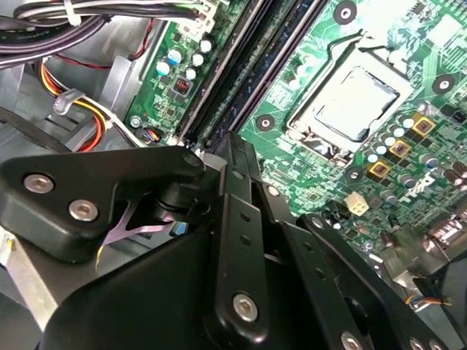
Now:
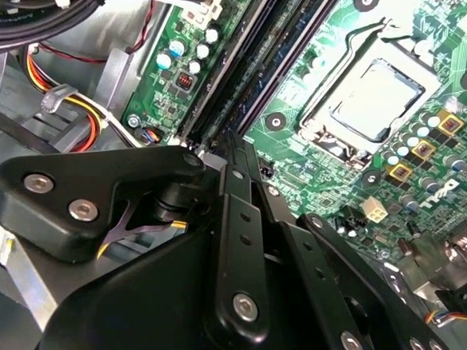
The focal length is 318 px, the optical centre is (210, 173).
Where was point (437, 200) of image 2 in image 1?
[415, 195]
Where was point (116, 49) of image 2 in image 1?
[119, 56]
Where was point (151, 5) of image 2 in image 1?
[151, 19]
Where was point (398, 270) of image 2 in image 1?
[382, 261]
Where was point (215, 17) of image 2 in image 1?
[208, 30]
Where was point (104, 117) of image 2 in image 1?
[109, 119]
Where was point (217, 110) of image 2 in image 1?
[211, 112]
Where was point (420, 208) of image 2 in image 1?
[399, 202]
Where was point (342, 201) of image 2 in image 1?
[328, 196]
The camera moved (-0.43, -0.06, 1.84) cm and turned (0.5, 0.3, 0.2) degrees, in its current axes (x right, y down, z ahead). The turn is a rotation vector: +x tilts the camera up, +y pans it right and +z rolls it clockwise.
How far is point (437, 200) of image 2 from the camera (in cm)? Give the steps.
Same point in image 1: (415, 195)
Lens distortion: small
Corrected for the turn = (415, 195) rotated by (-0.5, -0.3, -0.2) degrees = (413, 197)
Shift in x = 413 - 437 = -24 px
Pixels from centre = 413 - 210 = 203 px
Depth = (focal length * move right - pixels from centre * move ahead) / shift = (318 * (-0.43) - 203 * 1.84) / (-24) = (-136.74 - 373.52) / (-24) = -510.26 / (-24) = 21.3 cm
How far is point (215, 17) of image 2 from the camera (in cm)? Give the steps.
Same point in image 1: (208, 30)
Lens distortion: small
Corrected for the turn = (208, 30) rotated by (-0.5, -0.3, -0.2) degrees = (206, 33)
Shift in y = 33 - 17 = 16 px
Pixels from centre = 33 - 173 = -140 px
Depth = (focal length * move down - pixels from centre * move ahead) / shift = (318 * (-0.06) - (-140) * 1.84) / 16 = (-19.08 - (-257.6)) / 16 = 238.52 / 16 = 14.9 cm
